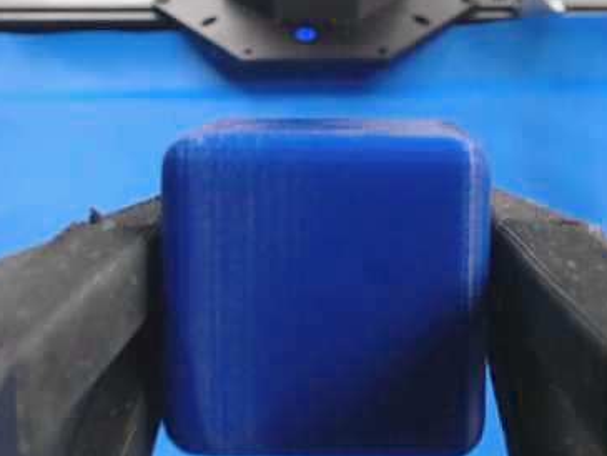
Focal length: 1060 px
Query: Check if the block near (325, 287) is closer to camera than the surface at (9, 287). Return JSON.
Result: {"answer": false}
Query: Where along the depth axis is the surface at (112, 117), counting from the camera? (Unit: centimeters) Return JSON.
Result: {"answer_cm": 59.4}
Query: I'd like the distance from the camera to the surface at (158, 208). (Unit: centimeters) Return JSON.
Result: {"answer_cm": 15.0}
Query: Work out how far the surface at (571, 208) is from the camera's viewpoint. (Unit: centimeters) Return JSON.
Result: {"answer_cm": 54.2}
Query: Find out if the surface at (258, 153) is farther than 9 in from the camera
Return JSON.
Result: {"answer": false}
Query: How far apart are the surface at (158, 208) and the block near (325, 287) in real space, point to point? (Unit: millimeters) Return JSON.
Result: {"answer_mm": 29}
